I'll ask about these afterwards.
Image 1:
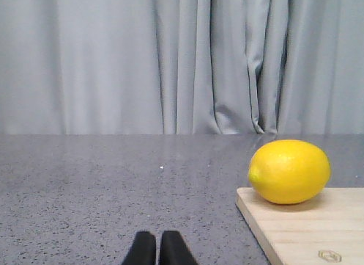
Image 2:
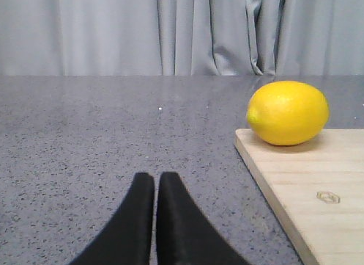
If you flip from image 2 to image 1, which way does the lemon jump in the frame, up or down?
down
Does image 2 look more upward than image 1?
no
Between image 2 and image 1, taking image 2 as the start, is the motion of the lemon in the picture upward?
no
